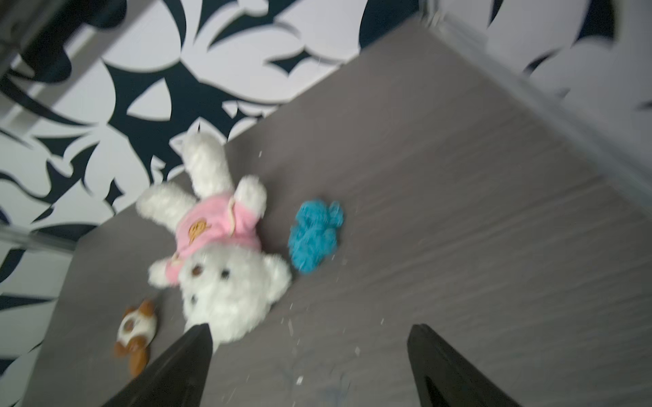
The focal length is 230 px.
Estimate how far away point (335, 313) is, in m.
0.29
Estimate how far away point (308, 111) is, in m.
0.51
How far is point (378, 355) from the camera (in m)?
0.25
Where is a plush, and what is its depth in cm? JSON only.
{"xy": [232, 280], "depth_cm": 28.3}
